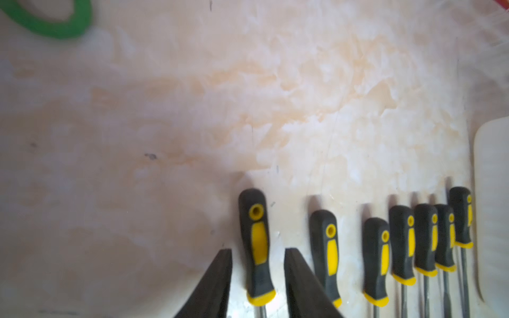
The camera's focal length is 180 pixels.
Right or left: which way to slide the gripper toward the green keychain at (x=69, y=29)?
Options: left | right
left
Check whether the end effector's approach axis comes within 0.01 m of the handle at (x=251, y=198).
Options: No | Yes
No
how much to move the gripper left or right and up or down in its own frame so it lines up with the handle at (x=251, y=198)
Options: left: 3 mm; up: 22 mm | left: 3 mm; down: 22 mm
left: 3 mm; up: 22 mm
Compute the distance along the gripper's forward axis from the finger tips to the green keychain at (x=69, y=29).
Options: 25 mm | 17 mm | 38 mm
38 mm
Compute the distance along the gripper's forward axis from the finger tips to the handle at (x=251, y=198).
19 mm
